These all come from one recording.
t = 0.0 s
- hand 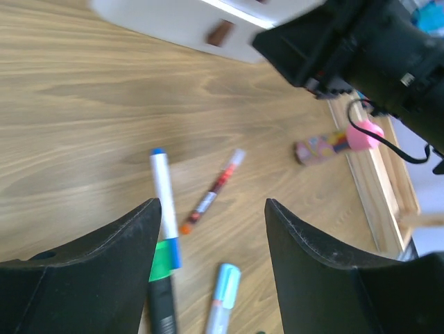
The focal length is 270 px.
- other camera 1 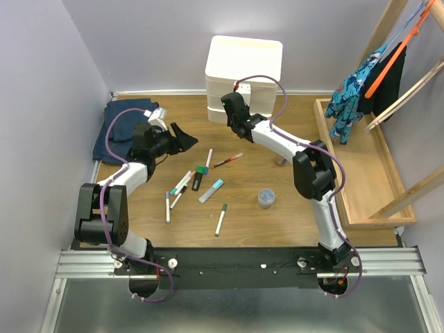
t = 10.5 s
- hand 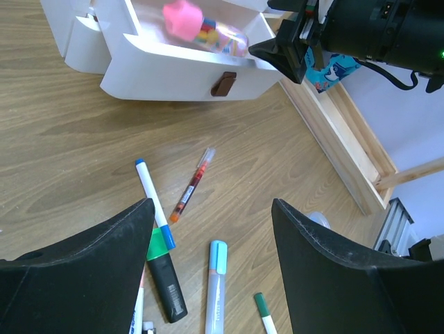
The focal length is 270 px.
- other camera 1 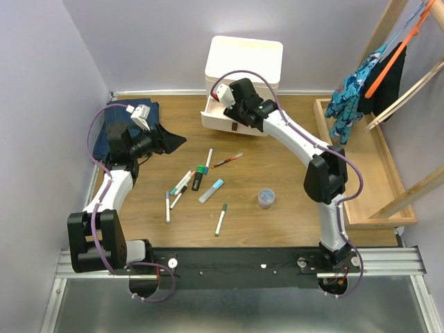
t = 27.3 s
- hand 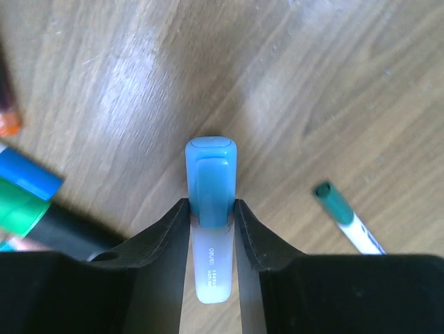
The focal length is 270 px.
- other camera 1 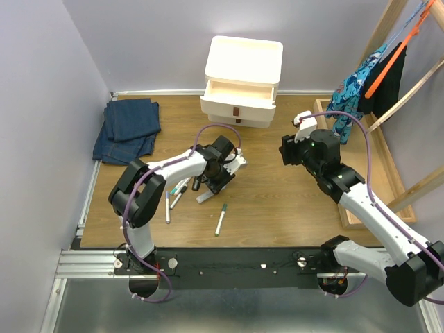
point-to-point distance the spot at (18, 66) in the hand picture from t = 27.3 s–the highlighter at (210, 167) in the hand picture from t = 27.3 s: 0.093 metres
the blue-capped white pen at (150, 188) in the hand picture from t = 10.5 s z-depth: 0.349 metres
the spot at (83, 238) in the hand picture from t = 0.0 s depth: 0.091 metres
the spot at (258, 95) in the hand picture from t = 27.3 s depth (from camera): 0.129 metres
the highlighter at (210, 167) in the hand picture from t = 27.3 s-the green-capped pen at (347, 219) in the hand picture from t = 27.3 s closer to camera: the highlighter
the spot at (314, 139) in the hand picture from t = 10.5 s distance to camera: 0.683 metres
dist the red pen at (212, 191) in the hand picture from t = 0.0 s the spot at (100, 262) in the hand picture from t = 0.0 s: 0.245 metres
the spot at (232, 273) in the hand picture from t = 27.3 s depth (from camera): 0.198 metres
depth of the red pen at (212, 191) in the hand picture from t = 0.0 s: 0.321 metres
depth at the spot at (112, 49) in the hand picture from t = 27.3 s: 0.114 metres
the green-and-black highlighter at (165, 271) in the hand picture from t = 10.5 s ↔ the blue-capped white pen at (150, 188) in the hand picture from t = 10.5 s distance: 0.103 metres
